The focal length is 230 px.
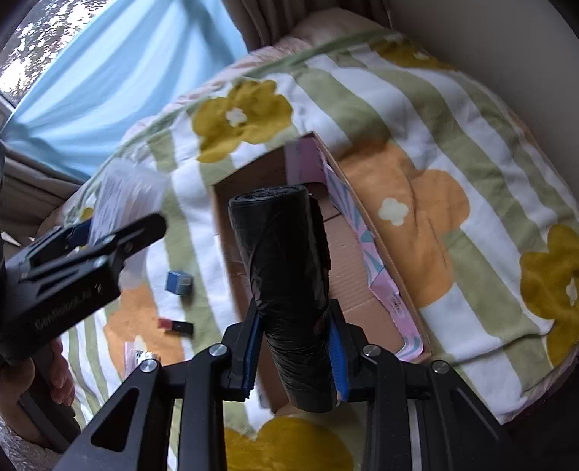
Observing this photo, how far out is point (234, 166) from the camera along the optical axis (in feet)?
1.35

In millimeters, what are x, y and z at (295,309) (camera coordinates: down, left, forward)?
(30, -2, 91)

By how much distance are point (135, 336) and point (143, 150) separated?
1.636 ft

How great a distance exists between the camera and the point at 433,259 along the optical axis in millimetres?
279

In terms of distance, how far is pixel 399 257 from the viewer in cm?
29.6

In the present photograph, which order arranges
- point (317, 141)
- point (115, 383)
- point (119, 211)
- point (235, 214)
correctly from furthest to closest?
point (115, 383)
point (317, 141)
point (119, 211)
point (235, 214)

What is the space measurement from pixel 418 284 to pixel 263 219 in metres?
0.28

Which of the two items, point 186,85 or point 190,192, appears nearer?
point 190,192

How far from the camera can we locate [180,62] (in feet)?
2.29

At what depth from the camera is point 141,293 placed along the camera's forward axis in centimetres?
42.4

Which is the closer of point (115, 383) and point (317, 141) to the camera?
point (317, 141)

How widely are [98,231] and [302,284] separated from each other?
144mm

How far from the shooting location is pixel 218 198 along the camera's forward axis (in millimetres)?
331

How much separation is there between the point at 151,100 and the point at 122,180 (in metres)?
1.00

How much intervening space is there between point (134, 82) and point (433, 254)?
1.16m

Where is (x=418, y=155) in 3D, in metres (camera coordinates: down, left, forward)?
(-0.140, -0.222, 0.343)

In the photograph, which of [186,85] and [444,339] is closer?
[444,339]

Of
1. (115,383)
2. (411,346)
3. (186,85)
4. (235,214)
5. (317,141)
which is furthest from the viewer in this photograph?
(186,85)

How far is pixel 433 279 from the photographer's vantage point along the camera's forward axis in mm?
269

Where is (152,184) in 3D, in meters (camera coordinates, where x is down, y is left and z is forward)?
(-0.034, 0.089, 0.131)

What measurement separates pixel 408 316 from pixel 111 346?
610mm

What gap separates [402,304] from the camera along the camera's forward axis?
20.1 cm

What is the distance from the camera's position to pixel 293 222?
3.18 inches
